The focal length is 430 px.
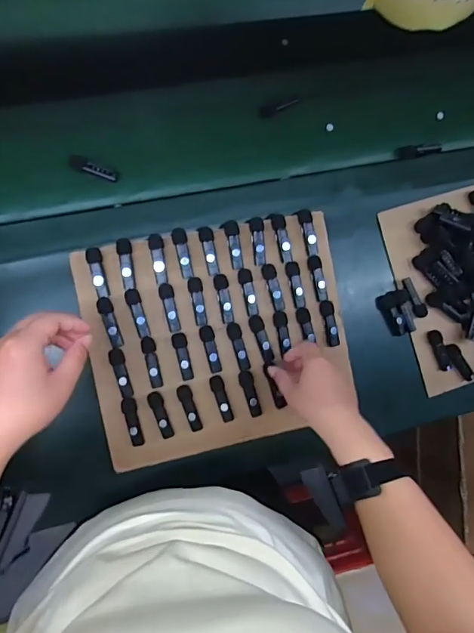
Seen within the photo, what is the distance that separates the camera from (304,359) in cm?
51.4

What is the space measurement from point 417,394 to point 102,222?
537mm

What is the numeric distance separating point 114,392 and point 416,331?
451 millimetres

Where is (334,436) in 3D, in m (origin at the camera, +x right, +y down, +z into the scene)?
(0.105, 0.129, 0.460)

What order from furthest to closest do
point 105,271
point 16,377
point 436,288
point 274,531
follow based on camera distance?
point 436,288
point 105,271
point 274,531
point 16,377

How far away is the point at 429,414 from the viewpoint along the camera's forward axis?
66.3cm

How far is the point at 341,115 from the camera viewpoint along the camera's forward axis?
651 mm

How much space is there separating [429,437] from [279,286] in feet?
1.62

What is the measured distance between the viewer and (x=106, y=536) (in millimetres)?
393

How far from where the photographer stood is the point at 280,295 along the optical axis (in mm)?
584

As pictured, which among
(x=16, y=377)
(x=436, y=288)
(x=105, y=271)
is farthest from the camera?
(x=436, y=288)

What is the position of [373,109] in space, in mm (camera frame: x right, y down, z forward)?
(210, -319, 657)

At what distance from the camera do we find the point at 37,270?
59.4 centimetres

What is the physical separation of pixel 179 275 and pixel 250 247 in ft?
0.34

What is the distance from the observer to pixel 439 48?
69.8 centimetres

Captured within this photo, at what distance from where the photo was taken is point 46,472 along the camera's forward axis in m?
0.67

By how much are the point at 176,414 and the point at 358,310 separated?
30.4cm

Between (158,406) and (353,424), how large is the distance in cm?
25.3

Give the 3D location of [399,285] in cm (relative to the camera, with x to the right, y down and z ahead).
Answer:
(24.8, -4.7, 65.0)

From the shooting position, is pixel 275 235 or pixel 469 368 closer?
pixel 275 235

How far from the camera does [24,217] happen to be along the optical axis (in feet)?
1.89

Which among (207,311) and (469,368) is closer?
(207,311)

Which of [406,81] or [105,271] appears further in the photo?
[406,81]
